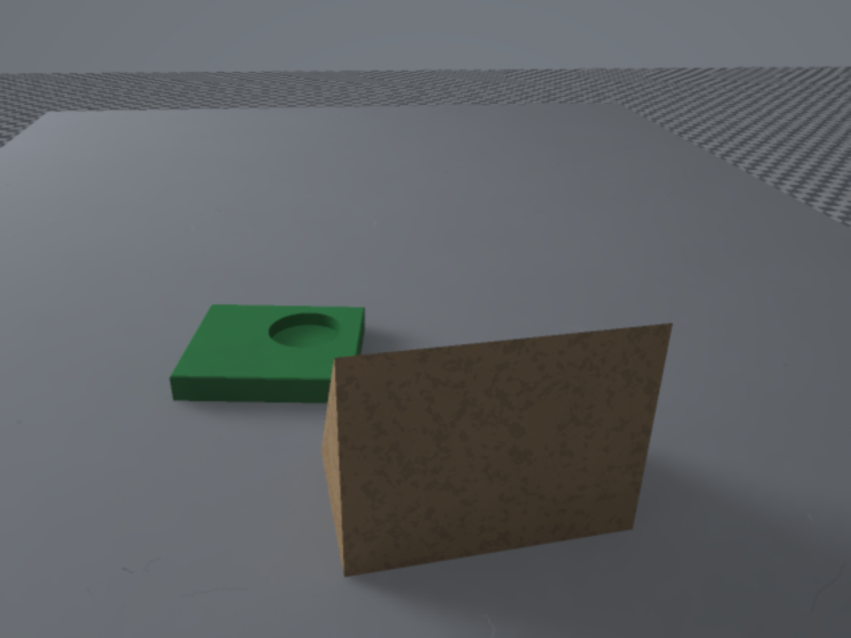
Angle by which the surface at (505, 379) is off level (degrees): 90 deg
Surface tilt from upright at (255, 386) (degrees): 1 deg
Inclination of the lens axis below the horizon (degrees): 28 deg
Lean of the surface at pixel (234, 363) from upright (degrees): 90 deg
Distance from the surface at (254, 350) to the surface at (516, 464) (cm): 13 centimetres
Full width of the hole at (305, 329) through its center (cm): 3 centimetres
